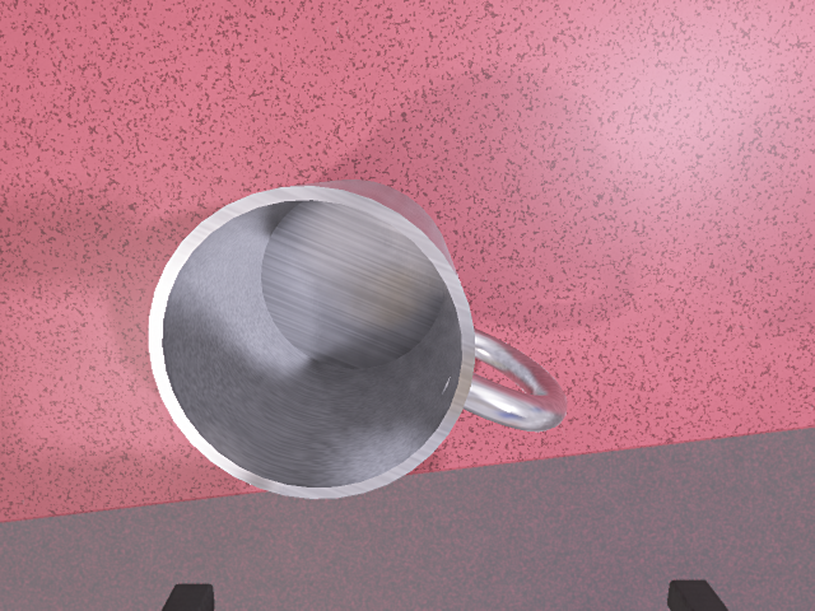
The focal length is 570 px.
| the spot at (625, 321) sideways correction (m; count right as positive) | +0.078 |
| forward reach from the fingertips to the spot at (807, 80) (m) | 0.101 |
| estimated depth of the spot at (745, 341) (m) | 0.221 |
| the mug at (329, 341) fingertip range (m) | 0.113 |
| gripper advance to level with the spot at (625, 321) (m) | 0.103 |
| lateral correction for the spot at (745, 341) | right |
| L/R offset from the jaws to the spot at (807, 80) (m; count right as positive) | +0.133 |
